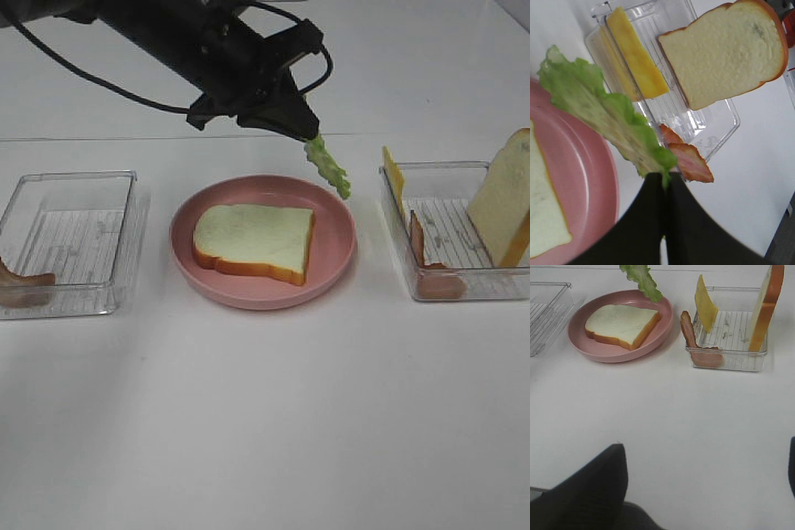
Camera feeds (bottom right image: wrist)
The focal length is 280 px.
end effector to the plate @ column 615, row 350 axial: 41.0 centimetres.
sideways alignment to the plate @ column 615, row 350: 15.6 centimetres to the left.
